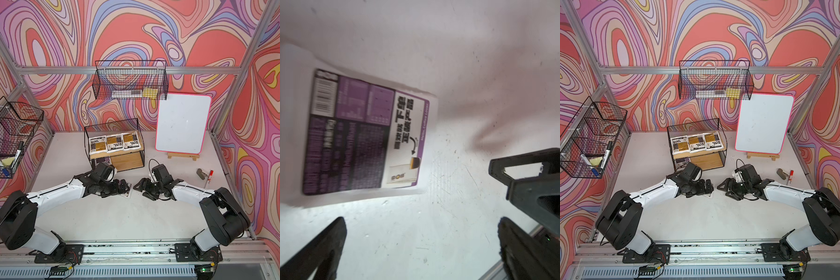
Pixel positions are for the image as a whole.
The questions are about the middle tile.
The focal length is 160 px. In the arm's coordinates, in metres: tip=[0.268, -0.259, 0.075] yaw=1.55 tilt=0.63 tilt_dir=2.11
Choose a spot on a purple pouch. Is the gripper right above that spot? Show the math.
Purple pouch: at (365, 135)
Where the gripper would land: (387, 187)
Gap right in the picture ≈ -0.016 m
Gap up in the picture ≈ 0.047 m
Picture right, in the arm's axes = (cos(yaw), sin(yaw)) = (cos(1.55), sin(1.55)) = (0.021, 1.000)
Picture up, in the arm's axes = (-sin(yaw), cos(yaw)) = (-1.000, 0.021)
Move = gap right × picture right + gap up × picture up = -0.016 × (0.021, 1.000) + 0.047 × (-1.000, 0.021) = (-0.047, -0.015) m
Target = tip + move = (0.268, -0.259) + (-0.047, -0.015) = (0.221, -0.274) m
Length of the move = √((-0.047)² + (-0.015)²) = 0.049 m
Lined up (within 0.02 m)? 0.049 ≥ 0.02, so no
